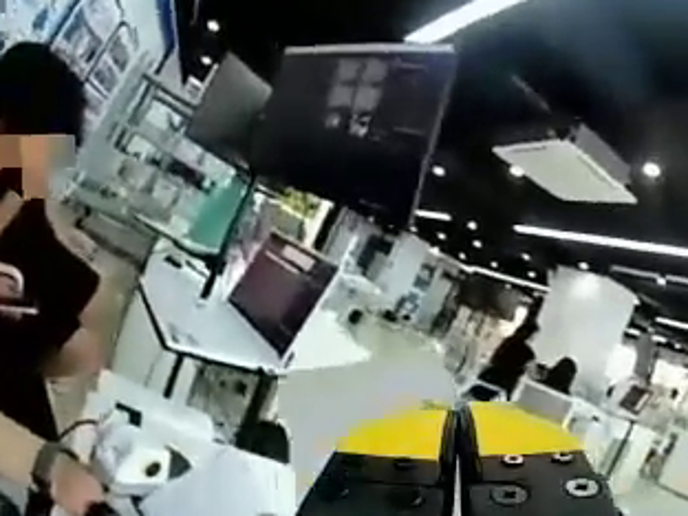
[request] Measure how far the surface at (186, 428) and the surface at (543, 393) are from each other.
a. 440 cm
b. 274 cm
[reply] b
[request] How far does the surface at (488, 391) lie from the point of view of this shot?
a. 236 cm
b. 369 cm
[reply] b
[request] checking depth order, the surface at (186, 428) or the surface at (543, 393) nearer the camera?
a. the surface at (186, 428)
b. the surface at (543, 393)
[reply] a
[request] How far is the surface at (633, 179) from me, looking through this camera?
a. 223 cm
b. 325 cm
[reply] b
[request] I need to know if the surface at (367, 106) is closer than 40 cm to the camera.
a. No
b. Yes
[reply] a
